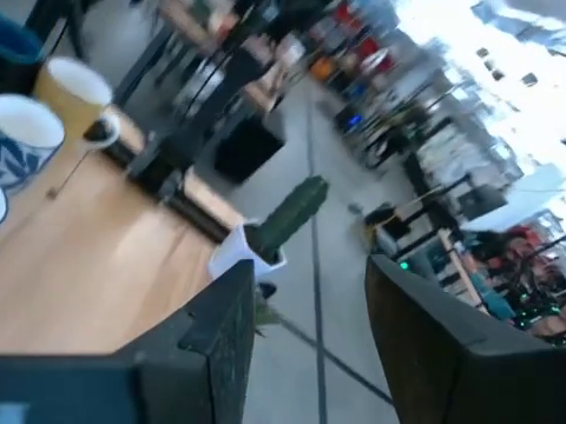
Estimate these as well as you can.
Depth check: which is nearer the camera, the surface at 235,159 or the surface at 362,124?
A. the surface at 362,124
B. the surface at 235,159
B
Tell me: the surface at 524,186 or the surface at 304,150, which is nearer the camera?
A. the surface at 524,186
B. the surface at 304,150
A
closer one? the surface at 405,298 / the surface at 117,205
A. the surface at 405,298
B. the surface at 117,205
A
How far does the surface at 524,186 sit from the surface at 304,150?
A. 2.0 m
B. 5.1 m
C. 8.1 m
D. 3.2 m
A
